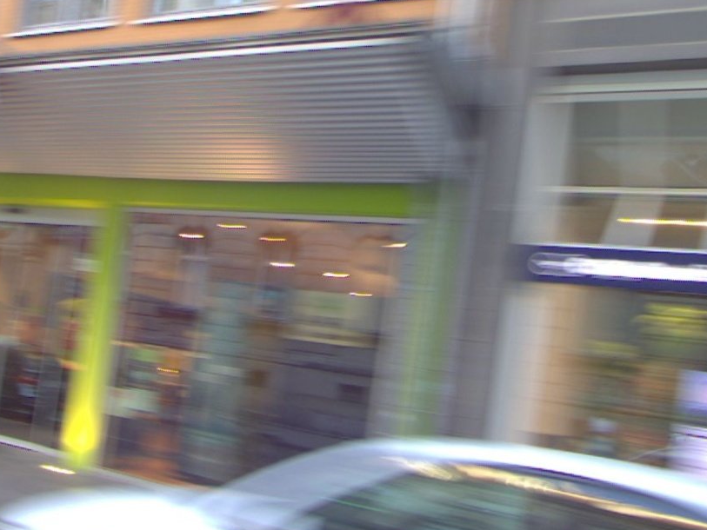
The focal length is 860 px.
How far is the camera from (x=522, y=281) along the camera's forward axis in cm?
760

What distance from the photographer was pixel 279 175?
27.6ft

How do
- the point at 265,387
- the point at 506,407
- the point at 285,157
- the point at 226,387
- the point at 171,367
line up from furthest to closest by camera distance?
1. the point at 171,367
2. the point at 265,387
3. the point at 226,387
4. the point at 285,157
5. the point at 506,407

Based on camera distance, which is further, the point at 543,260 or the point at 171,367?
the point at 171,367

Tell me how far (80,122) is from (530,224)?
4495 mm

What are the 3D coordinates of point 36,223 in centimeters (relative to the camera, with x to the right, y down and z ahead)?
(-397, -51, 1047)

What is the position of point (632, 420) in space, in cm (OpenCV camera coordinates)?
(234, 129, 750)

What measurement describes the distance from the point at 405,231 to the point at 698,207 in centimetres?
265

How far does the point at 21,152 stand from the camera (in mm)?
9408

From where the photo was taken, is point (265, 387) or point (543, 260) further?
point (265, 387)

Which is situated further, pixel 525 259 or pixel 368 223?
pixel 368 223

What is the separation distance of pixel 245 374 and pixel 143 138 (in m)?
2.91

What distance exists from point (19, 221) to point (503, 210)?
6.20 m

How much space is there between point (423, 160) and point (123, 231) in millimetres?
3746

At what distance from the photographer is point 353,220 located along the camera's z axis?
326 inches

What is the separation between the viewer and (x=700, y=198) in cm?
785

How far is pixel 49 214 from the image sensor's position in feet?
34.2

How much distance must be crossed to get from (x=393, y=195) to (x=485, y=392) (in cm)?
195

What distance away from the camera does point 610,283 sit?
23.8ft

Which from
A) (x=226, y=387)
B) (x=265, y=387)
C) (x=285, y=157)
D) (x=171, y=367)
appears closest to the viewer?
(x=285, y=157)

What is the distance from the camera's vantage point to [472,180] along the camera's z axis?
7.83 m

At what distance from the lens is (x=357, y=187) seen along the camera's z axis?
8.29 meters

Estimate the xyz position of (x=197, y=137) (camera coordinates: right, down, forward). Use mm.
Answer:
(-1498, -1166, 8218)
